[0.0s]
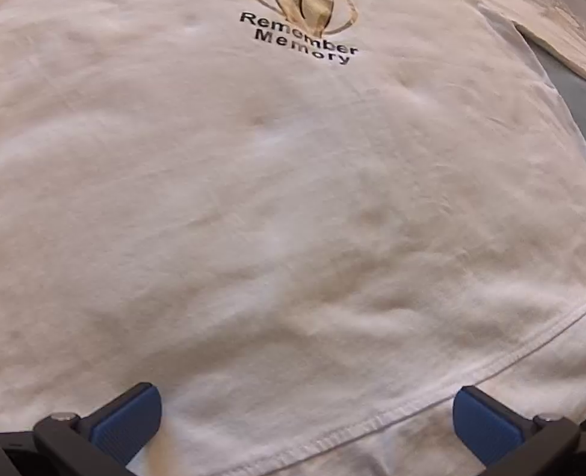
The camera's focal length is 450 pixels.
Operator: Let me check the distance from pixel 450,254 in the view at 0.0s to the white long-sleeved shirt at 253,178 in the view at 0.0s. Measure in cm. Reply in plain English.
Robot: The 3D distance between pixel 450,254 in the view at 0.0s and the white long-sleeved shirt at 253,178 in the view at 0.0s comes to 10 centimeters.
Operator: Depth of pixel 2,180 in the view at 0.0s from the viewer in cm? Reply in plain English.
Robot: The scene depth at pixel 2,180 in the view at 0.0s is 16 centimeters.
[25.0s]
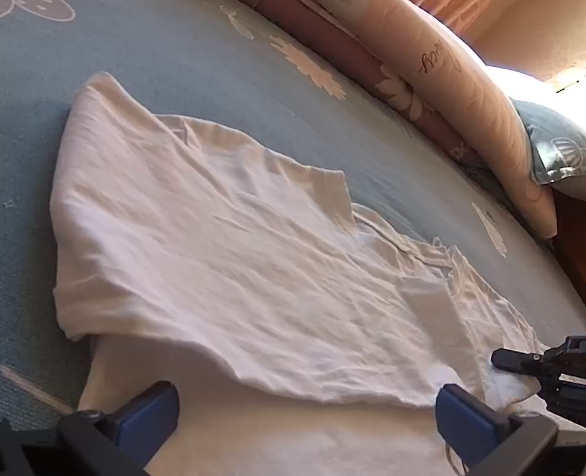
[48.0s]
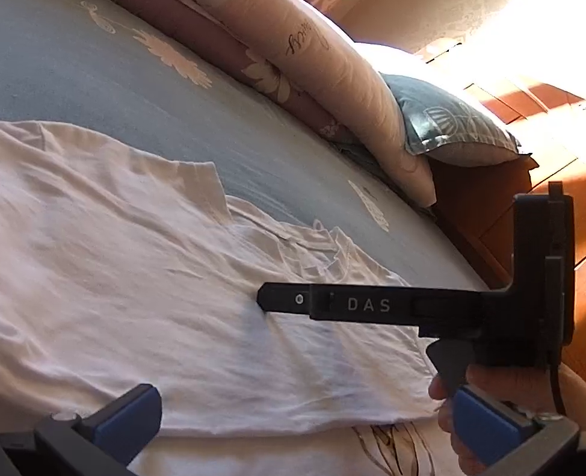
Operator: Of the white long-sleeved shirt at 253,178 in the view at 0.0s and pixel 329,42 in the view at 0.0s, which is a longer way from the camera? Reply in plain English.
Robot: As for the white long-sleeved shirt at 253,178 in the view at 0.0s and pixel 329,42 in the view at 0.0s, the farther away is pixel 329,42 in the view at 0.0s.
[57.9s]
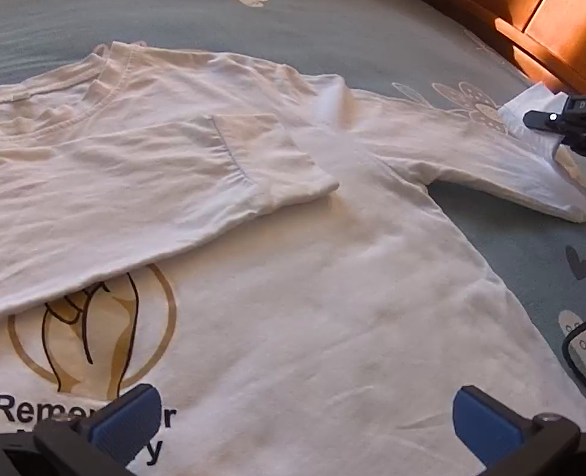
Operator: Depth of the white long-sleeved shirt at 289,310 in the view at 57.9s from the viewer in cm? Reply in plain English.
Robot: From the lens, the white long-sleeved shirt at 289,310 in the view at 57.9s is about 21 centimeters away.
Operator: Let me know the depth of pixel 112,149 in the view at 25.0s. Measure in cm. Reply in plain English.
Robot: The picture puts pixel 112,149 in the view at 25.0s at a depth of 19 centimeters.
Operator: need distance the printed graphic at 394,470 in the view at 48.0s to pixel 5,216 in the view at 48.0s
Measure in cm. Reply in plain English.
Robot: distance from the printed graphic at 394,470 in the view at 48.0s to pixel 5,216 in the view at 48.0s is roughly 24 centimeters
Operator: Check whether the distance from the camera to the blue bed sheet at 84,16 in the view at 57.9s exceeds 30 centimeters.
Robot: yes
